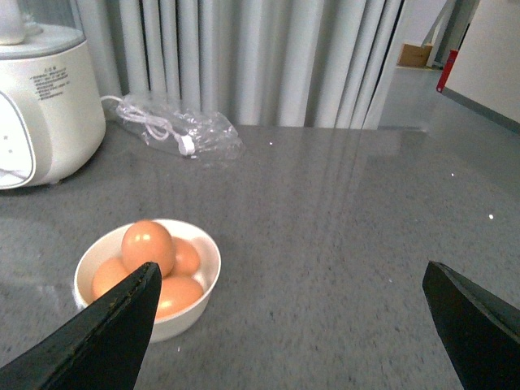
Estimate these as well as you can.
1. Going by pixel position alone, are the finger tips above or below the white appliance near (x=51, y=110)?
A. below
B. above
A
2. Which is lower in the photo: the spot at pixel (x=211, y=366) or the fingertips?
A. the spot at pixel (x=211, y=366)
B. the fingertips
A
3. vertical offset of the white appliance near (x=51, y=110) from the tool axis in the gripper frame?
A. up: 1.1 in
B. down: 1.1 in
B
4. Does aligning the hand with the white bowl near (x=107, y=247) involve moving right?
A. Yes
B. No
B
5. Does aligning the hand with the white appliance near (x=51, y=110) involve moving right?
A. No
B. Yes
A
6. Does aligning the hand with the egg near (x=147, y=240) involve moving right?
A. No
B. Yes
A
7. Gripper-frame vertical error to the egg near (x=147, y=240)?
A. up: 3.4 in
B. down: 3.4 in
B
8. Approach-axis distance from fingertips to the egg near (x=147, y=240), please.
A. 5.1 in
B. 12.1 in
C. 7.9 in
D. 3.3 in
A
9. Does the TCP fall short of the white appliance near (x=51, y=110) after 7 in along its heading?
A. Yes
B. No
A
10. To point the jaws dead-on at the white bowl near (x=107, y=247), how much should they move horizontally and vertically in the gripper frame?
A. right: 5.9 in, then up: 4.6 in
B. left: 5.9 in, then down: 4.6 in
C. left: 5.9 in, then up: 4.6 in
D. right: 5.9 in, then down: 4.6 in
B
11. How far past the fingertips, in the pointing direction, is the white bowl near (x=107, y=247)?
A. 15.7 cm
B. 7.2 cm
A
